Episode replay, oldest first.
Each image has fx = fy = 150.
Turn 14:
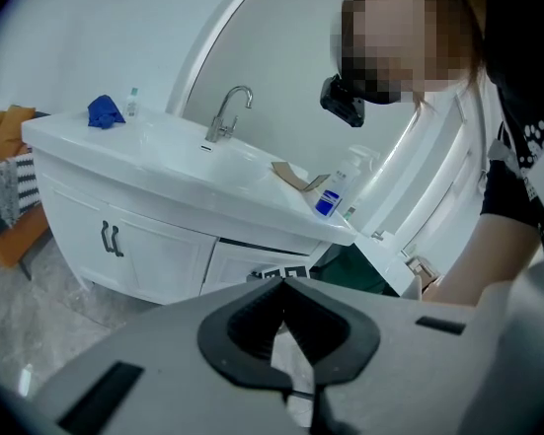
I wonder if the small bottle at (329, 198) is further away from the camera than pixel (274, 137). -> Nope
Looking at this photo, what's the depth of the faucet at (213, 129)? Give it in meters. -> From the lens, the faucet at (213, 129) is about 0.542 metres away.
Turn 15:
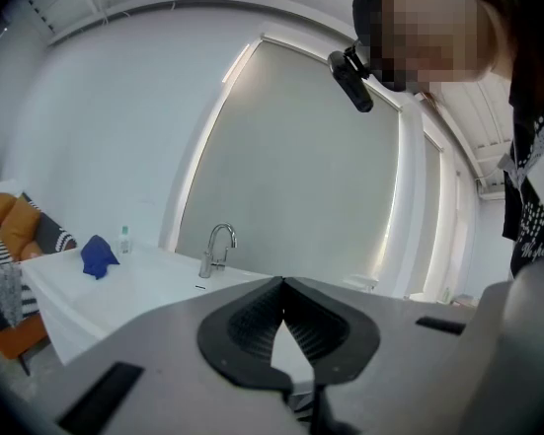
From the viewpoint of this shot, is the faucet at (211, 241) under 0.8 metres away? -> Yep
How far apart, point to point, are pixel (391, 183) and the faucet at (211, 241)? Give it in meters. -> From pixel (391, 183) to the faucet at (211, 241) it is 1.462 metres.
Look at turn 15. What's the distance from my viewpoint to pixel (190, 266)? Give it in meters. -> The photo places pixel (190, 266) at a depth of 0.614 metres.
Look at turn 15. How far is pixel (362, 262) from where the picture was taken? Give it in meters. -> The depth of pixel (362, 262) is 1.062 metres.
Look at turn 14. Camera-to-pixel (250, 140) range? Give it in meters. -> The range from the camera to pixel (250, 140) is 0.810 metres.
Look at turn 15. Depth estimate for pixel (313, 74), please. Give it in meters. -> Pixel (313, 74) appears at a camera distance of 0.885 metres.
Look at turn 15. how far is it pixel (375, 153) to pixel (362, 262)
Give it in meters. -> A string stretched from pixel (375, 153) to pixel (362, 262) would measure 0.928 metres.
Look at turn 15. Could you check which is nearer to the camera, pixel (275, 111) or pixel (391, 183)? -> Of pixel (275, 111) and pixel (391, 183), the shallower in depth is pixel (275, 111).
